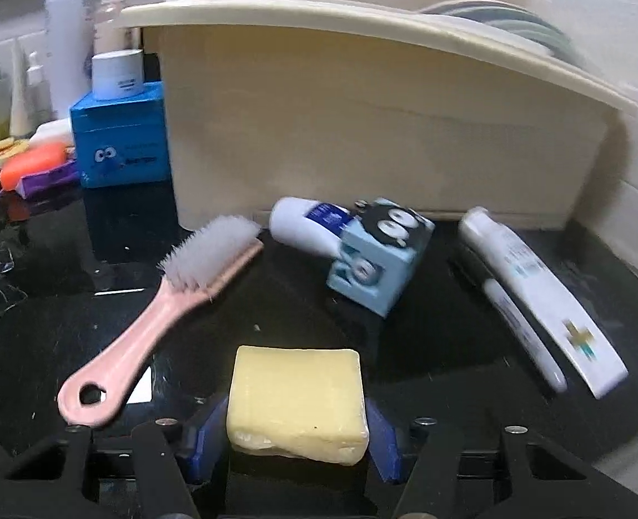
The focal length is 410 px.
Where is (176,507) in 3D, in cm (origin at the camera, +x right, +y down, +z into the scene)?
(-2.5, 4.3, 6.0)

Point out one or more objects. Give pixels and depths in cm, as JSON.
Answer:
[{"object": "black counter", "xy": [21, 319], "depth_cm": 18.8}]

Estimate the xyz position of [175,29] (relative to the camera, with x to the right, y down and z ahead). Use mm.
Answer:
(-75, -127, 189)

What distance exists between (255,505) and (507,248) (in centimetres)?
22.7

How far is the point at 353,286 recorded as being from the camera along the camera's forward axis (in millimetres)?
227

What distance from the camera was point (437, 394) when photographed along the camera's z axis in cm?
18.3

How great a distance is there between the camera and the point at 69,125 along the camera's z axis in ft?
1.24

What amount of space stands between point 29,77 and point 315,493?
1.702 feet

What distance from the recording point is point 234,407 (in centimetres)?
12.6

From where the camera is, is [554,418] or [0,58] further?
[0,58]

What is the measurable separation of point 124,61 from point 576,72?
1.173ft

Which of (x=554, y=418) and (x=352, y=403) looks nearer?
(x=352, y=403)

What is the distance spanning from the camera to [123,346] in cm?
17.7

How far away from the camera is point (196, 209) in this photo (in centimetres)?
27.1

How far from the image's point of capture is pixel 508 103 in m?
0.26

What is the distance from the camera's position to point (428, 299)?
0.24m

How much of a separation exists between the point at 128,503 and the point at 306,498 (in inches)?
2.62

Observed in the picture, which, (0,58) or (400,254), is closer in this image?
(400,254)
